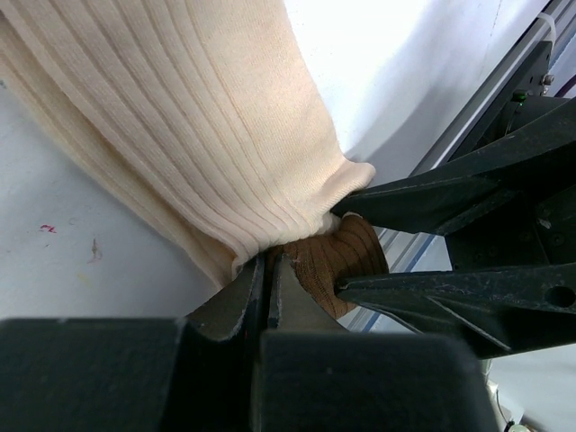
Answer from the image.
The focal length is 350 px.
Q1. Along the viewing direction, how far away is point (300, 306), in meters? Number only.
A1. 0.088

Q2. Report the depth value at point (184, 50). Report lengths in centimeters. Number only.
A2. 10.2

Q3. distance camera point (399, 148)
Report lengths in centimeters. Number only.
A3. 21.6

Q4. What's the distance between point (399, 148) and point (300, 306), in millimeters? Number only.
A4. 157

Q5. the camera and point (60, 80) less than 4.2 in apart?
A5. yes

